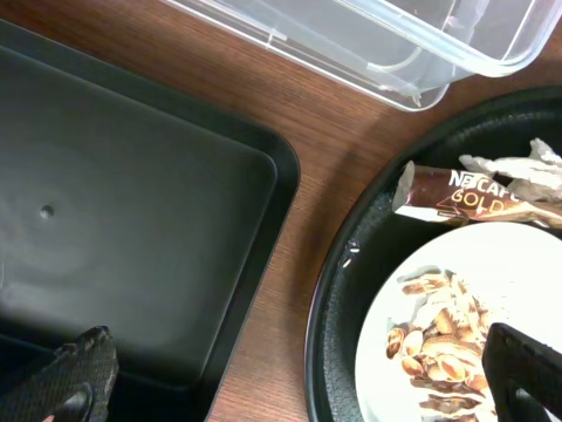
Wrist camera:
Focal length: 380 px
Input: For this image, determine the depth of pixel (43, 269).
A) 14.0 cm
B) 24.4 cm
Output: B) 24.4 cm
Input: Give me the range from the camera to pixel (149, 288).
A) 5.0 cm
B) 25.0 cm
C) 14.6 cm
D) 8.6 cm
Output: B) 25.0 cm
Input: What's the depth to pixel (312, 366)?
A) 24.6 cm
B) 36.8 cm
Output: A) 24.6 cm
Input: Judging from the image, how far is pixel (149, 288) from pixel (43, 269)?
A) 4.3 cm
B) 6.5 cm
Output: B) 6.5 cm
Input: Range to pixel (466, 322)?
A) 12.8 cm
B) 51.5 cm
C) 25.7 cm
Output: C) 25.7 cm
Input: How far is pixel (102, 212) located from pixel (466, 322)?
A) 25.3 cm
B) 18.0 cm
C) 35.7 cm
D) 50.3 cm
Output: A) 25.3 cm
